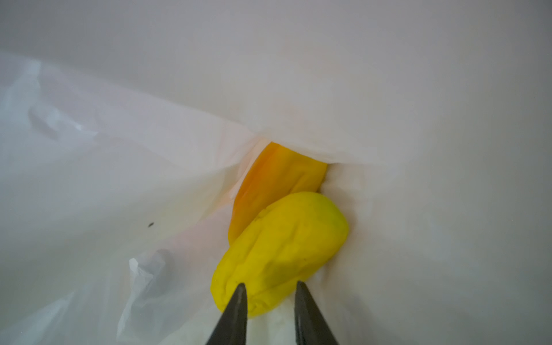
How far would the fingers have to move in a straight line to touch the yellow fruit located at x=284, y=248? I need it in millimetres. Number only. 24
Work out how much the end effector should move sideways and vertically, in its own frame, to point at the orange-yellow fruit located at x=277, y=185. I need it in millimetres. right: 7, up: 23
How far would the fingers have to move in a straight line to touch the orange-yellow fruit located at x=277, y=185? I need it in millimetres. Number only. 66
